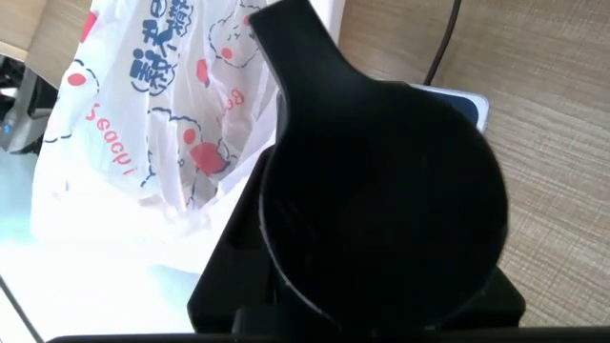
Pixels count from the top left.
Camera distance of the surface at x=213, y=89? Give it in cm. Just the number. 33.8
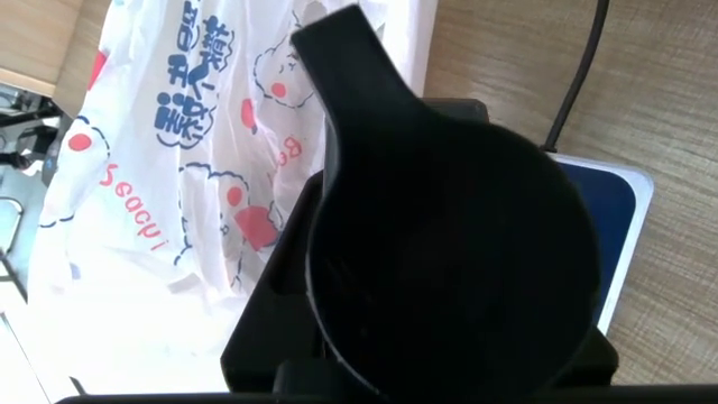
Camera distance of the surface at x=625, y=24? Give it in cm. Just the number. 19.6
